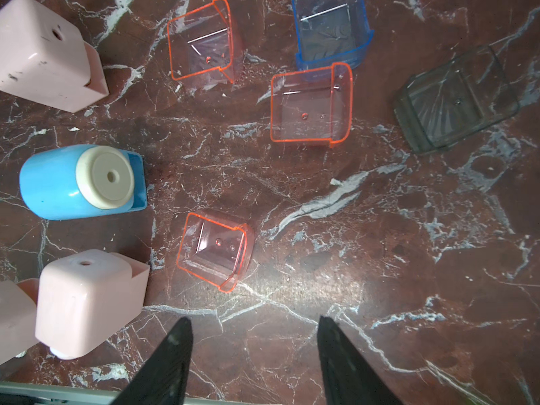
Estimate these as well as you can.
Operator: What is the distance between the camera and the spot at pixel column 203, row 97?
Robot: The z-distance from the camera to the spot at pixel column 203, row 97 is 225 millimeters.
Operator: What is the distance between the camera and the spot at pixel column 282, row 350?
Robot: The z-distance from the camera to the spot at pixel column 282, row 350 is 224 millimeters.
Operator: What is the distance between the camera and the spot at pixel column 414, row 113?
Robot: The z-distance from the camera to the spot at pixel column 414, row 113 is 187 millimeters.
Operator: What is the distance between the camera and the spot at pixel column 266, row 30?
Robot: The z-distance from the camera to the spot at pixel column 266, row 30 is 212 millimeters.
Operator: What is the distance between the camera and the spot at pixel column 182, row 308?
Robot: The z-distance from the camera to the spot at pixel column 182, row 308 is 241 millimeters.
Operator: What is the distance between the camera and the spot at pixel column 188, row 120?
Robot: The z-distance from the camera to the spot at pixel column 188, row 120 is 229 millimeters.
Operator: How far away from the viewer does the spot at pixel column 512, row 187 sit?
Robot: The distance between the lens and the spot at pixel column 512, row 187 is 188 millimeters.
